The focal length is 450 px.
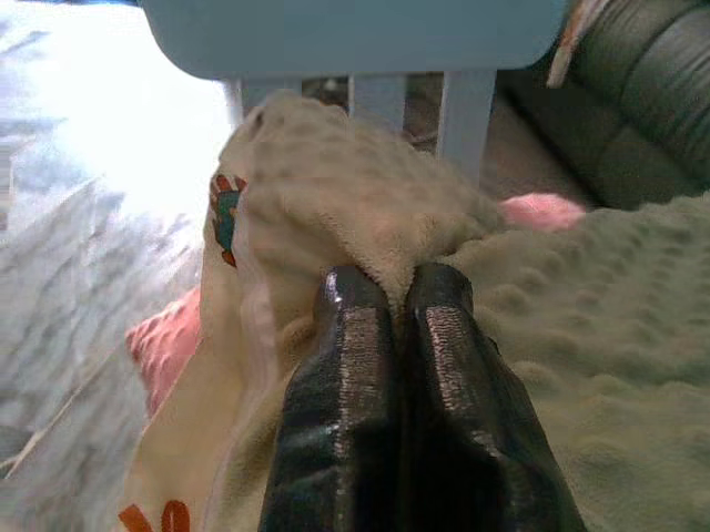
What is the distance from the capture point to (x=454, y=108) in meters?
0.387

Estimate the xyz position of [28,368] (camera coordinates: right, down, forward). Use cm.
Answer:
(-46.7, 14.3, 63.4)

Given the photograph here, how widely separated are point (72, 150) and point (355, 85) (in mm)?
939

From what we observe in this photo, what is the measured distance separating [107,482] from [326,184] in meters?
0.575

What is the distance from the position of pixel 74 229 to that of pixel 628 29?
3.649 feet

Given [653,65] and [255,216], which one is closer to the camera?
[255,216]

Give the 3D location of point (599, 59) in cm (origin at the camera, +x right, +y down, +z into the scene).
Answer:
(49.3, -43.0, 93.4)

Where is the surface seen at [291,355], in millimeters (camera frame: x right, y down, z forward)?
(-17, 21, 110)

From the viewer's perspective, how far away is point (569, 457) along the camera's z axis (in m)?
0.086

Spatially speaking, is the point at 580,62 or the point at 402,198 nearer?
the point at 402,198

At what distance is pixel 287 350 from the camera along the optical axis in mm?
110

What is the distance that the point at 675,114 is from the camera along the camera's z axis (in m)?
0.766

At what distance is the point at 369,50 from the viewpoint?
319 mm

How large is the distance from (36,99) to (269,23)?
1.210 meters

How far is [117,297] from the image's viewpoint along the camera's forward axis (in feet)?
2.421

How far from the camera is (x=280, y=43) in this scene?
292 mm

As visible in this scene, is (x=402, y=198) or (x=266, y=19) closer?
(x=402, y=198)

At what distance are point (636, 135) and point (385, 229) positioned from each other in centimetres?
95.8

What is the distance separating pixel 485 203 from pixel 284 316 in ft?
0.281

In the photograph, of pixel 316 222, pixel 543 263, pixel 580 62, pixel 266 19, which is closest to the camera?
pixel 316 222

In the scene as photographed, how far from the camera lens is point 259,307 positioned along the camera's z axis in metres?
0.121

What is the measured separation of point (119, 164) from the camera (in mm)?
989

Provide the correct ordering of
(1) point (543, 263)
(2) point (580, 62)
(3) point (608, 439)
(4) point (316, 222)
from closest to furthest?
(3) point (608, 439), (4) point (316, 222), (1) point (543, 263), (2) point (580, 62)
